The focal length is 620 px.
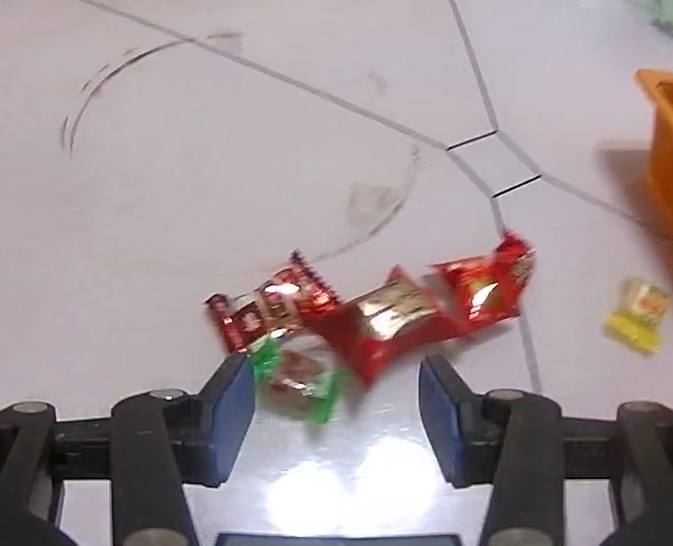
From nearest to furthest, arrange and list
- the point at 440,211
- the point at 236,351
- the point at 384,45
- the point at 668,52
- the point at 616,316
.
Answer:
1. the point at 236,351
2. the point at 616,316
3. the point at 440,211
4. the point at 384,45
5. the point at 668,52

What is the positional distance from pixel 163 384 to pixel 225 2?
326 mm

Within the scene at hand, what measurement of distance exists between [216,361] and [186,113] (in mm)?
173

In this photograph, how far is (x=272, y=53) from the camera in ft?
1.376

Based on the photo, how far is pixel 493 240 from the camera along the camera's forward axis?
13.33 inches

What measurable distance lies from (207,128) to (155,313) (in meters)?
0.133

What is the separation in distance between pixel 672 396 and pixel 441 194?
0.174 m

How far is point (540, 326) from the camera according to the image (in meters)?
0.308

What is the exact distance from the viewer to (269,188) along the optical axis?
1.115 ft

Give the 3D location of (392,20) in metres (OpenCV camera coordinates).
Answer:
(0.045, -0.201, 0.467)

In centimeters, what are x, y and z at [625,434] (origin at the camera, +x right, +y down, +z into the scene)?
(4.3, 2.5, 8.5)

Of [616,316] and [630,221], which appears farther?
[630,221]

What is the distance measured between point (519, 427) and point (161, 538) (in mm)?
55

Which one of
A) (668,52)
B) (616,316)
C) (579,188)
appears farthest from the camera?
(668,52)

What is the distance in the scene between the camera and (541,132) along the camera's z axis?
0.406 meters

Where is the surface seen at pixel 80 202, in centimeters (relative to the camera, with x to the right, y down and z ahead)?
(-13.8, -3.6, 31.6)

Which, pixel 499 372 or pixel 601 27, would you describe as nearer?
pixel 499 372

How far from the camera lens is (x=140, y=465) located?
3.14 inches

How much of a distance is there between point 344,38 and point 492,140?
0.457ft

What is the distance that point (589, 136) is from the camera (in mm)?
412

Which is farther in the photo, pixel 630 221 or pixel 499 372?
pixel 630 221

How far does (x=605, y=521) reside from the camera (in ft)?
0.807

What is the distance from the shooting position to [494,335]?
0.301 metres
